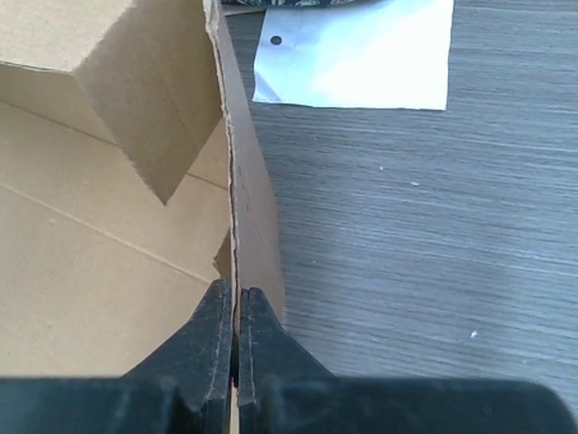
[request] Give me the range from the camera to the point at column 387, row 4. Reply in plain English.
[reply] The point at column 387, row 4 is at a depth of 34.2 centimetres.
